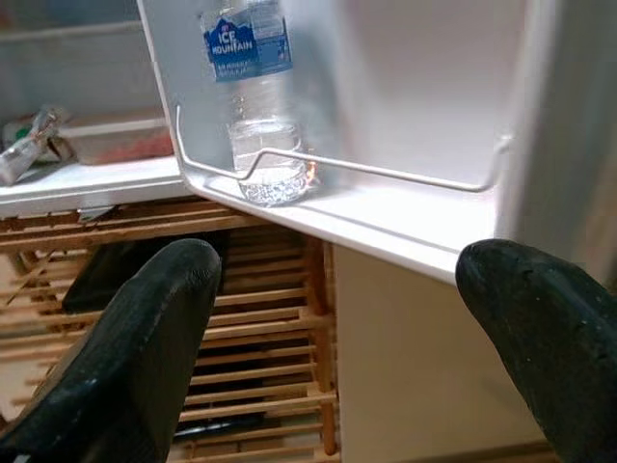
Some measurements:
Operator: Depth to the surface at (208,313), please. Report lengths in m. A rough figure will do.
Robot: It's 0.09m away.
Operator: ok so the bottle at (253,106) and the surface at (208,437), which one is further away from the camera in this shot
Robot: I'd go with the surface at (208,437).
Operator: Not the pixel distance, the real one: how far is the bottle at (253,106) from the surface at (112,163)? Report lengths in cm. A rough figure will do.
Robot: About 42cm apart.
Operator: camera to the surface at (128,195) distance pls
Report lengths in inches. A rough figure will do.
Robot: Its depth is about 21in.
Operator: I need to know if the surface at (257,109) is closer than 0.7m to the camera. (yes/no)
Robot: Yes
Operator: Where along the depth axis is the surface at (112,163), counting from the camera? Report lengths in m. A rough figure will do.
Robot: Around 0.60m.
